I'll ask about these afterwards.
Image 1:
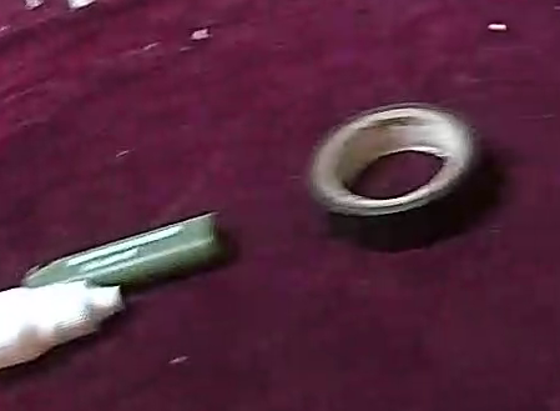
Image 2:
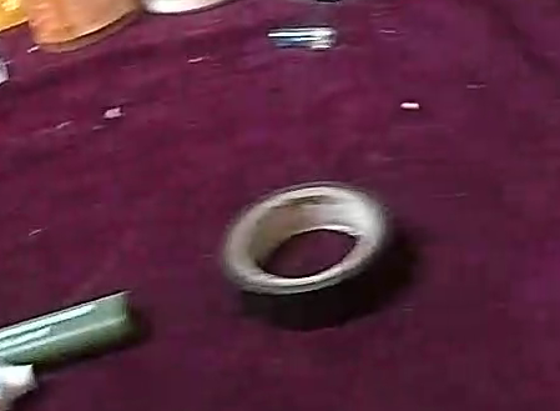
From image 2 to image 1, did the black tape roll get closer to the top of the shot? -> Yes.
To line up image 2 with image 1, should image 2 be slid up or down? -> Up.
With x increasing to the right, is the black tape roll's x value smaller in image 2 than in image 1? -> Yes.
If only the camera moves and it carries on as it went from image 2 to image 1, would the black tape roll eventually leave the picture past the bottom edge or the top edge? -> The top edge.
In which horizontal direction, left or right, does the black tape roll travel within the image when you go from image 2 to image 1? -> Right.
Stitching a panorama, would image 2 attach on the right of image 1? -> Yes.
